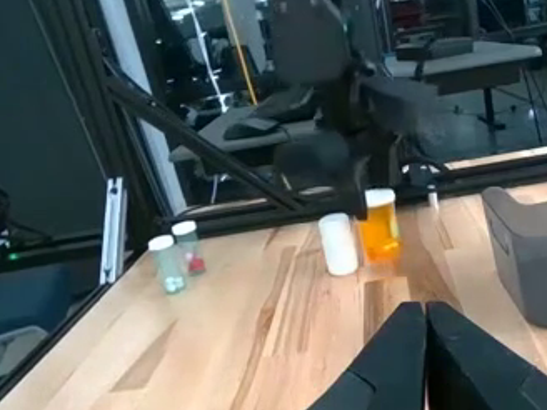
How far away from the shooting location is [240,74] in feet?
12.641

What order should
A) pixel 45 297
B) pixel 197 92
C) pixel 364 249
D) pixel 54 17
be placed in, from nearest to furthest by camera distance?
pixel 364 249 → pixel 54 17 → pixel 45 297 → pixel 197 92

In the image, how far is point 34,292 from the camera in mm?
1718

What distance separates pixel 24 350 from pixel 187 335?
1288 millimetres

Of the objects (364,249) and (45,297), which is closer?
(364,249)

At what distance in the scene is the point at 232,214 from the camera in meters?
0.840

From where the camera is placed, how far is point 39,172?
297.2 cm

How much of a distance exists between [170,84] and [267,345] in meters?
3.718

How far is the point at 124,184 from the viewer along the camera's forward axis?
0.805 m

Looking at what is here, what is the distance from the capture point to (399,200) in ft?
2.439

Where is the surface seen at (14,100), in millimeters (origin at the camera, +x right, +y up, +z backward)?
(-1267, 515, -3006)

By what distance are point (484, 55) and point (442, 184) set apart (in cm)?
51.4

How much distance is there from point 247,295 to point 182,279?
98 mm

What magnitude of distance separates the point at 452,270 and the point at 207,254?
13.75 inches

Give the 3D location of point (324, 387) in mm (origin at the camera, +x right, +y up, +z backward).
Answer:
(38, -137, -399)

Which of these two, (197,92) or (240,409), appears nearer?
(240,409)

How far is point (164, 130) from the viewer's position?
778 millimetres

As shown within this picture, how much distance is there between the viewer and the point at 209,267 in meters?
0.700

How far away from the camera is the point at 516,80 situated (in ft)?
3.443

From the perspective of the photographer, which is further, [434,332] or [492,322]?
[492,322]

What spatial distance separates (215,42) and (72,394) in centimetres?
356.7

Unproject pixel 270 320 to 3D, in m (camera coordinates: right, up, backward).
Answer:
(-0.001, -0.111, -0.523)

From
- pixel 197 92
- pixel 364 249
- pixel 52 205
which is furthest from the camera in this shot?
pixel 197 92
